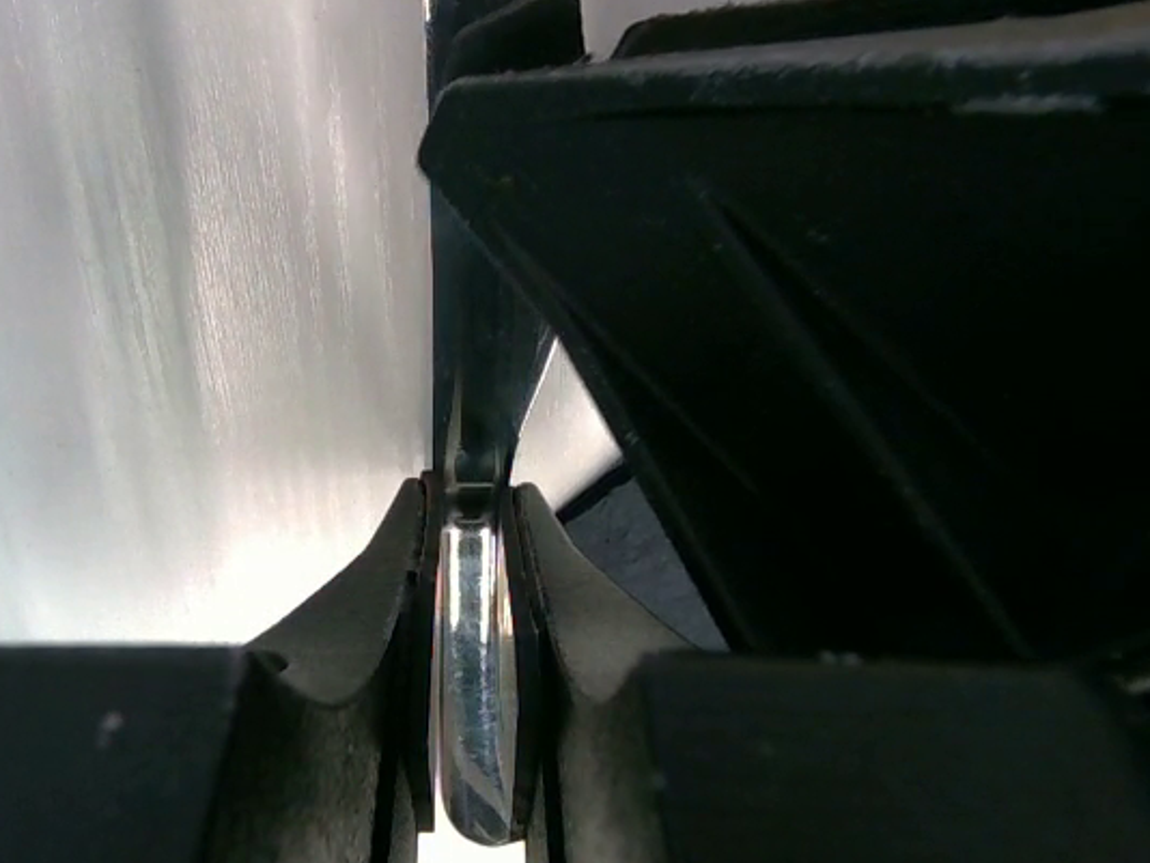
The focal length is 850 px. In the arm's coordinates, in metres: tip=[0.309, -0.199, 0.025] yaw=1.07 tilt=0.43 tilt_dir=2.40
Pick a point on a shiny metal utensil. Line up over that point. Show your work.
Shiny metal utensil: at (502, 7)
Spot straight below the gripper: (469, 508)
Offset right in the picture ~ 0.004 m
Offset up in the picture ~ 0.081 m
Picture right, in the arm's axes = (cos(yaw), sin(yaw)) = (cos(1.07), sin(1.07)) = (0.480, 0.877)
Picture up, in the arm's axes = (-sin(yaw), cos(yaw)) = (-0.877, 0.480)
Move = offset right * picture right + offset up * picture up = 0.004 * (0.480, 0.877) + 0.081 * (-0.877, 0.480) = (-0.069, 0.042) m
New position = tip + move = (0.309, -0.199) + (-0.069, 0.042) = (0.240, -0.157) m
Length of the move = sqrt((-0.069)**2 + 0.042**2) = 0.081 m
Already lined up (within 0.02 m)? 0.081 >= 0.02, so no
